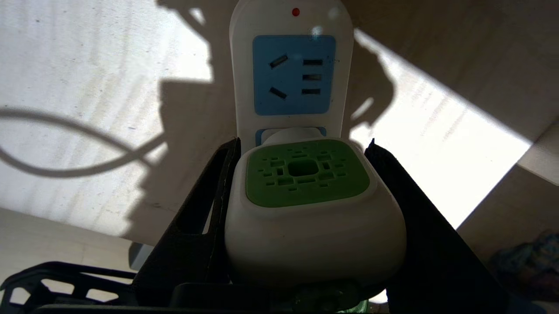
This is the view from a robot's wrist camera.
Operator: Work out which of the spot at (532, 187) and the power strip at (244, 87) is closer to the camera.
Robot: The power strip at (244, 87).
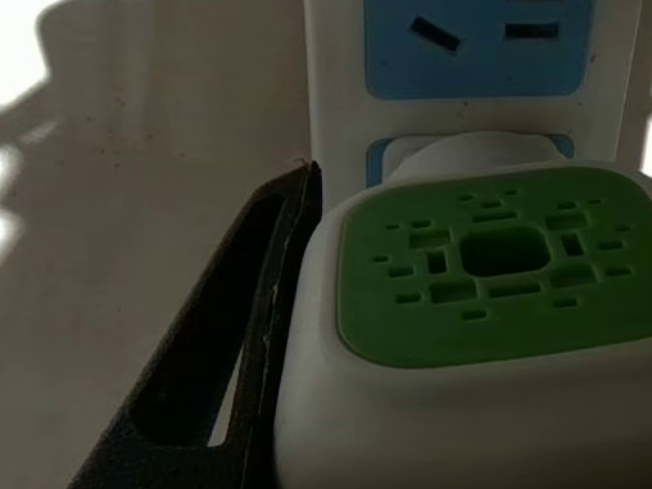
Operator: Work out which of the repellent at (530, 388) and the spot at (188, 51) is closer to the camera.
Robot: The repellent at (530, 388).
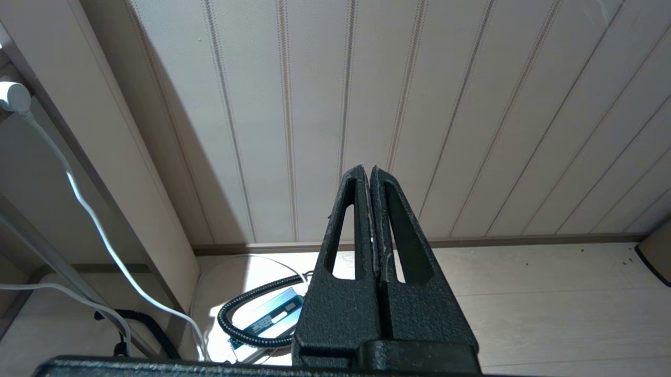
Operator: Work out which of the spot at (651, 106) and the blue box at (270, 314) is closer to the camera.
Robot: The spot at (651, 106).
